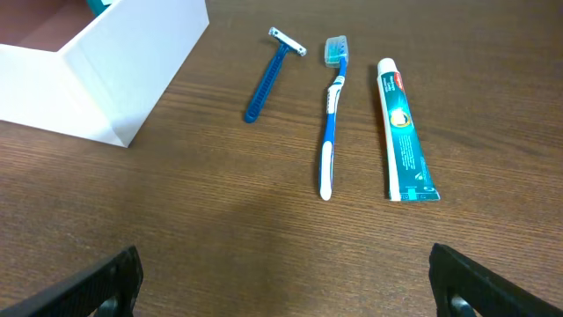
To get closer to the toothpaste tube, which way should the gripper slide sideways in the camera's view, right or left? Right
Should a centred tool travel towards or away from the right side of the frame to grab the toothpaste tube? Towards
